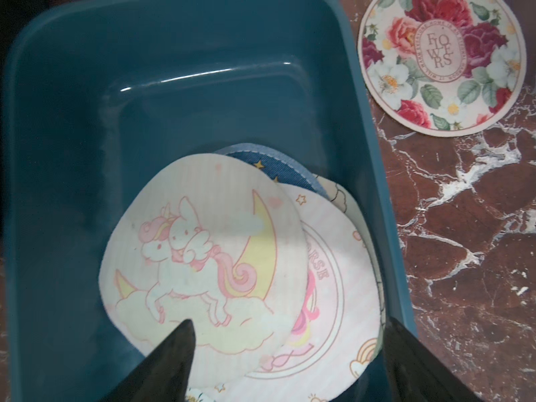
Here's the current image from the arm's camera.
To reach the pink coaster located at x=337, y=278, which way would the unicorn coaster located at x=204, y=251 need to slide across the image, right or left? Answer in JSON.
Answer:
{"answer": "right"}
The blue starry coaster located at x=281, y=167 stays where it is. Does the unicorn coaster located at x=204, y=251 need to move up or down in the image to get there? Answer in JSON.
Answer:
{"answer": "up"}
